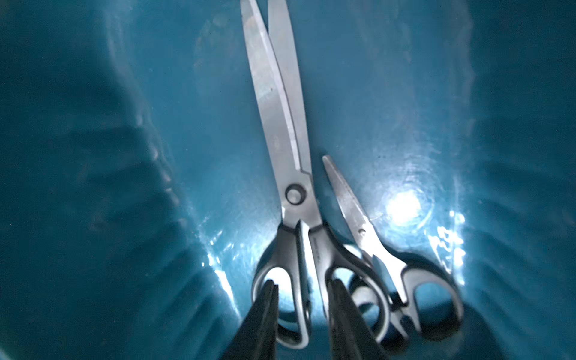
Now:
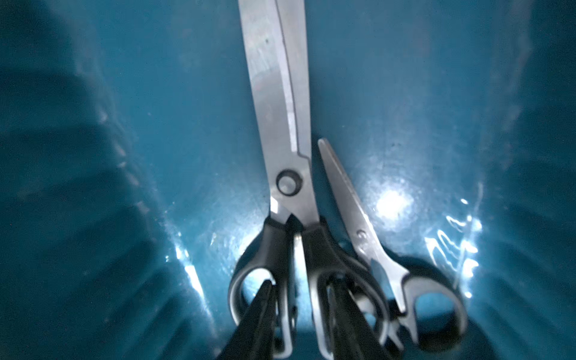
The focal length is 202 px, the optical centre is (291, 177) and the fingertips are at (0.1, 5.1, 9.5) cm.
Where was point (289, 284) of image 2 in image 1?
[302, 281]
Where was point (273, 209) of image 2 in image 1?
[284, 217]
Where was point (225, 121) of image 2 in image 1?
[244, 150]
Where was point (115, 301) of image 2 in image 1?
[163, 302]
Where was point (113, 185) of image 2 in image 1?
[161, 206]
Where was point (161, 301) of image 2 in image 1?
[199, 301]
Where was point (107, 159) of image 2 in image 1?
[157, 187]
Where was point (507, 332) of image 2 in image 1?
[499, 313]
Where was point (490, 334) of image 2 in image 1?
[486, 317]
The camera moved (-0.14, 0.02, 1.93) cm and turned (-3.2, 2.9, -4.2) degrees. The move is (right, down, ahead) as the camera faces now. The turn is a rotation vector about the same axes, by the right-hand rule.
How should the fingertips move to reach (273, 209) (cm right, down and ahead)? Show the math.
Same point in image 1: (284, 217)
Lens distortion: small
Without the rotation = (284, 217) rotated by (3.2, -2.9, 4.2) degrees = (271, 205)
Disparity in y = 205 - 209 = -4 px, too small to triangulate
Estimated depth ≈ 8.0 cm
Right of the camera = (x - centre x) · depth / focal length = (273 - 291) · 8.0 / 202 = -0.7 cm
Down from the camera = (y - centre y) · depth / focal length = (209 - 177) · 8.0 / 202 = 1.3 cm
Offset = (right, down, depth) - fingertips = (-0.7, 1.3, 8.0) - (0.1, 5.1, 9.5) = (-0.8, -3.8, -1.5) cm
Would closing now pinch that exact spot? no
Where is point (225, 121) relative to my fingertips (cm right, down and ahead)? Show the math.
Same point in image 1: (244, 150)
Lens distortion: small, but non-square pixels can throw off triangulation
Estimated depth ≈ 7.7 cm
Right of the camera = (x - centre x) · depth / focal length = (225 - 291) · 7.7 / 202 = -2.5 cm
Down from the camera = (y - centre y) · depth / focal length = (121 - 177) · 7.7 / 202 = -2.1 cm
Offset = (right, down, depth) - fingertips = (-2.5, -2.1, 7.7) - (0.1, 5.1, 9.5) = (-2.6, -7.2, -1.8) cm
Would closing now pinch that exact spot? no
